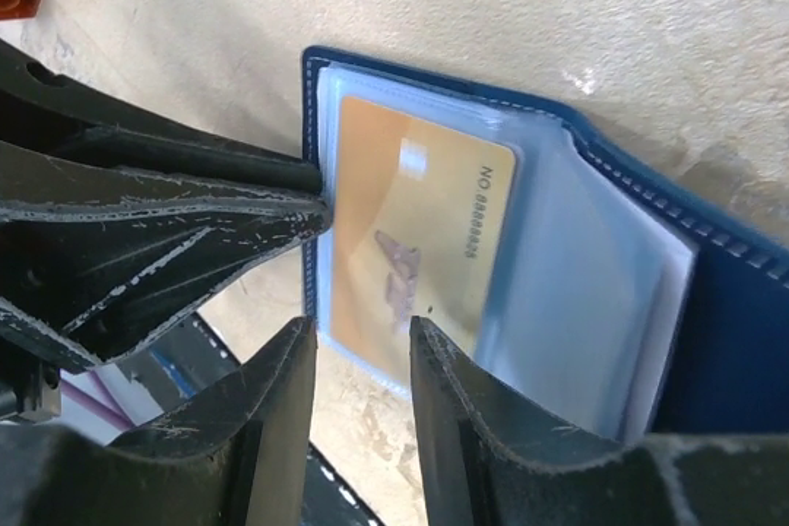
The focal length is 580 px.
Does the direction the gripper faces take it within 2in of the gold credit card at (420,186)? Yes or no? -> yes
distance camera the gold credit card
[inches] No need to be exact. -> around 6in
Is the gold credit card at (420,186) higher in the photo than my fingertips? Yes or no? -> yes
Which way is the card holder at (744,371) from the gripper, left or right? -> right
